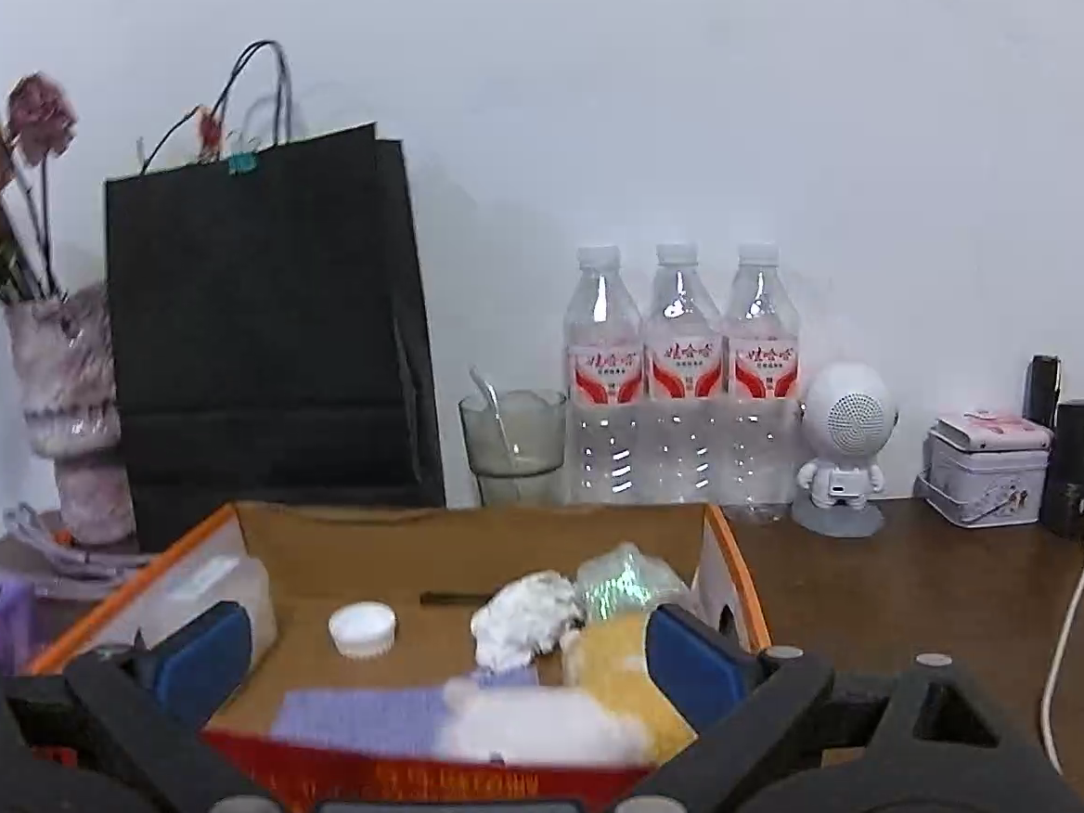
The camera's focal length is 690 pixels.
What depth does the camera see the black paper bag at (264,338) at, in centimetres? 50.3
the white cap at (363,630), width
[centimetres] 4.1
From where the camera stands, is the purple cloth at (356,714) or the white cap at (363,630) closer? purple cloth
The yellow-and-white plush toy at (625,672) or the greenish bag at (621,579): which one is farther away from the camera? greenish bag
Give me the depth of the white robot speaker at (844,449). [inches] 19.2
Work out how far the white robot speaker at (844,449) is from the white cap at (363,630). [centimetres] 39.0
